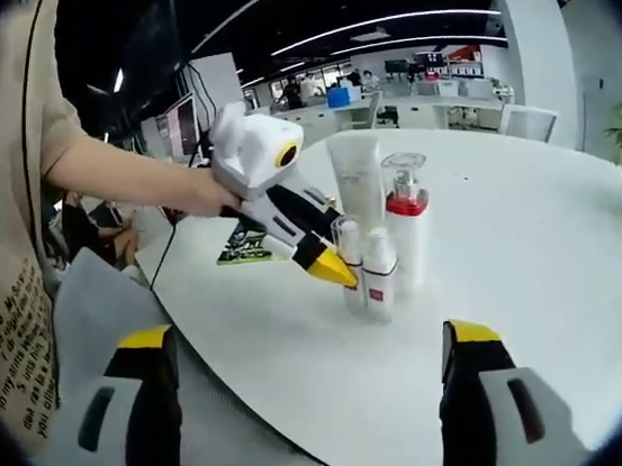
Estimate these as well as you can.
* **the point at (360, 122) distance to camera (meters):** 2.59
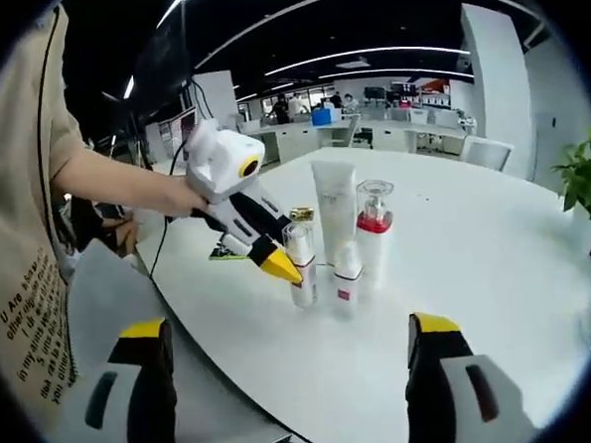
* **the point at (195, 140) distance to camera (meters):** 0.17
